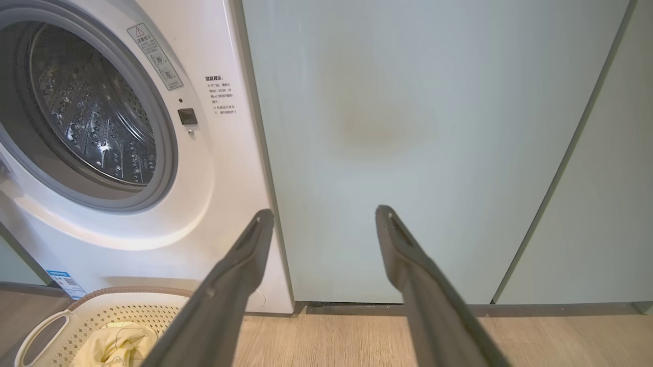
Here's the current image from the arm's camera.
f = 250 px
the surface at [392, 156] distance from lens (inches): 13.5
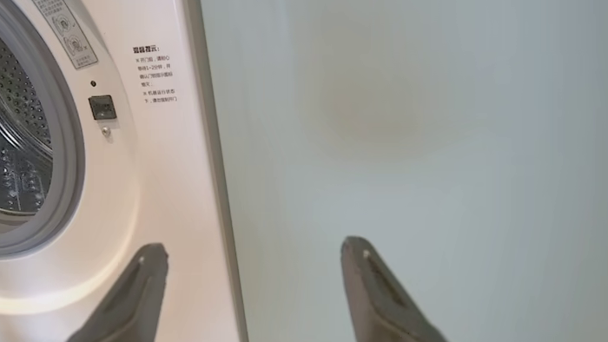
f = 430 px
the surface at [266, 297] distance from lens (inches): 17.4
